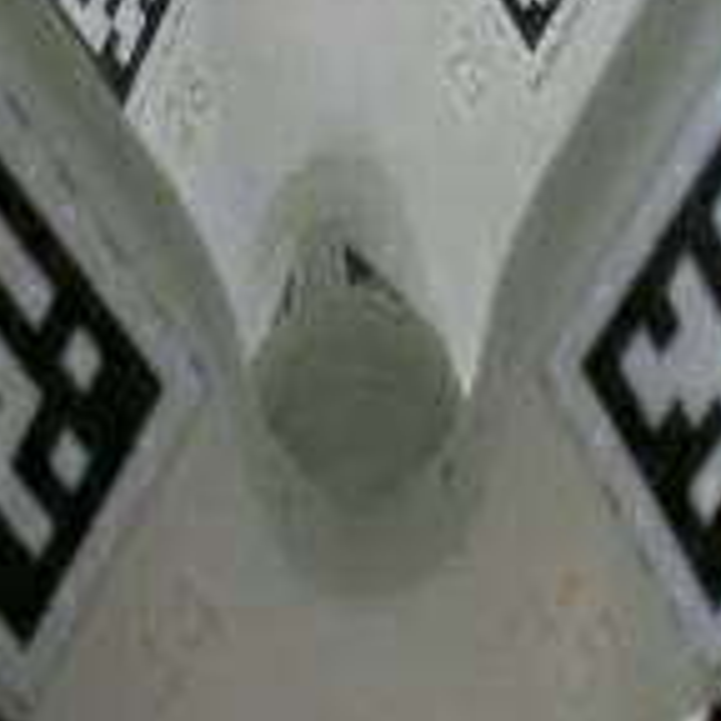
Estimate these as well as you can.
Estimate how far from the lens the spot at pixel (563, 2) is. Use millimeters. Number only. 169
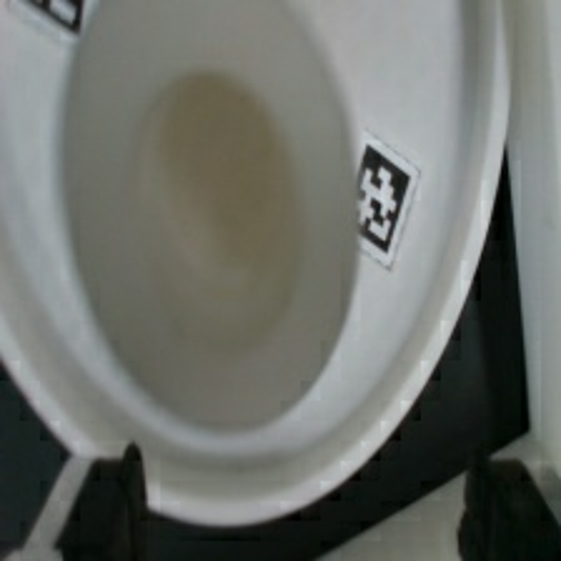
Estimate how far from the lens the spot at pixel (522, 369) is. Use millimeters. Number only. 188
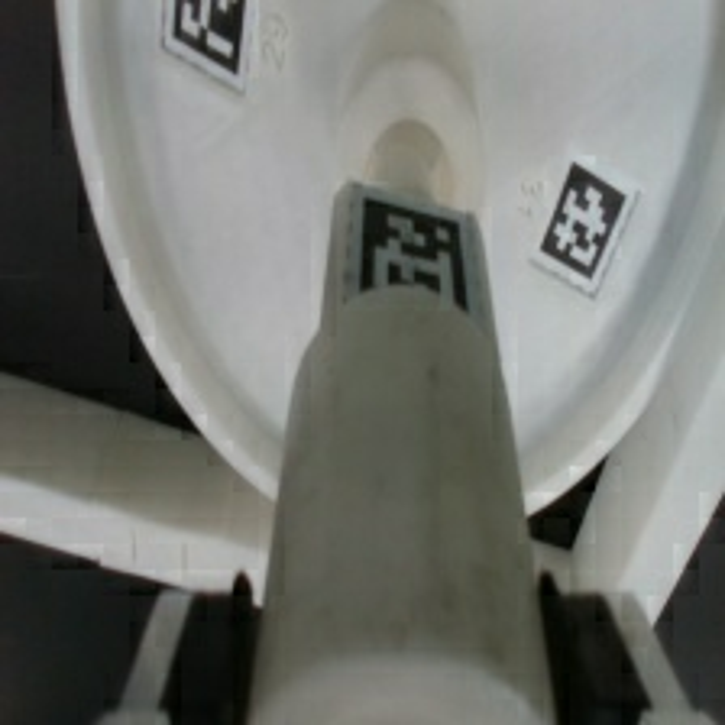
Estimate how far from the lens the spot at pixel (79, 428) is. Use millimeters. Number only. 214
